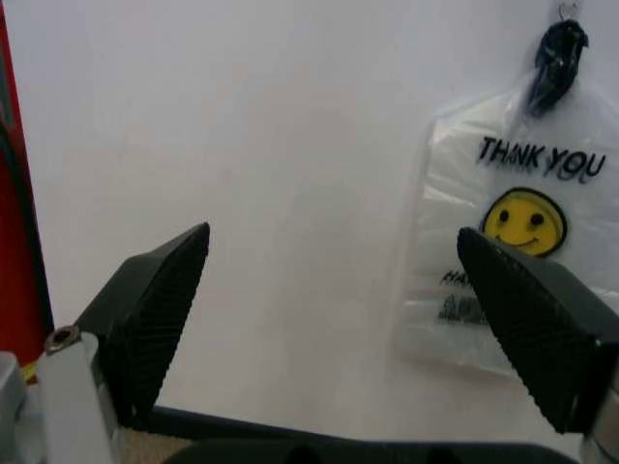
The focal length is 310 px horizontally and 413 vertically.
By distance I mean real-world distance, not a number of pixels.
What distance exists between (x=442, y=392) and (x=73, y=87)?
726mm

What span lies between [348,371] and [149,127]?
458 mm

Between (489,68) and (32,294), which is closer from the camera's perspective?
(489,68)

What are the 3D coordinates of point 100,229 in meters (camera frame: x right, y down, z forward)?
(-0.364, -0.007, 0.547)

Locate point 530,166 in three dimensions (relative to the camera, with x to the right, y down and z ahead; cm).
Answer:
(31.3, -7.2, 43.8)

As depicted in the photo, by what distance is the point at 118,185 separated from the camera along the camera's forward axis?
0.523 meters

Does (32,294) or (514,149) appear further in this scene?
(32,294)

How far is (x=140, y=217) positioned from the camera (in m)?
0.534

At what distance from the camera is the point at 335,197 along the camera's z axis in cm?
49.6

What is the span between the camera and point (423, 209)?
1.507 feet

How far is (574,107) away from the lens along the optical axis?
16.69 inches

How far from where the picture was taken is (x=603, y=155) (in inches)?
16.99

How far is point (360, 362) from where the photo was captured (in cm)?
56.1

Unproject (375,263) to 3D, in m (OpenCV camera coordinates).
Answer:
(0.112, 0.035, 0.515)

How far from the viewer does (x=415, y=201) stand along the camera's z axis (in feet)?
1.529

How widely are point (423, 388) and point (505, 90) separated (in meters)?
0.383

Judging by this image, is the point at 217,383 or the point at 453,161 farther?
the point at 217,383

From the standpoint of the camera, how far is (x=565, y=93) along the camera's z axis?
0.421 metres

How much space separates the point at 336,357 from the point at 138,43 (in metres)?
0.496

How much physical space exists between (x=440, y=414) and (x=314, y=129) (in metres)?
0.445

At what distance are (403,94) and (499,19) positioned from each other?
140mm
